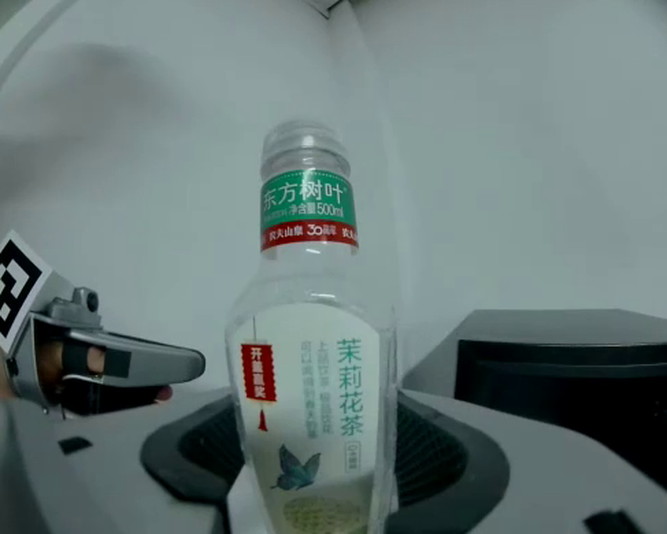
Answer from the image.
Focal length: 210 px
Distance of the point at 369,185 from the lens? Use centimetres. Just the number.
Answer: 63.7
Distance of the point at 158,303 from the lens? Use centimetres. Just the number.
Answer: 26.5
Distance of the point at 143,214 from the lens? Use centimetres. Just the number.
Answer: 26.2
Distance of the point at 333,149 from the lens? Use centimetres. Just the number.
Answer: 7.9
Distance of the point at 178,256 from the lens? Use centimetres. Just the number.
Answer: 30.1
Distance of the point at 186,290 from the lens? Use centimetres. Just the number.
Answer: 30.3
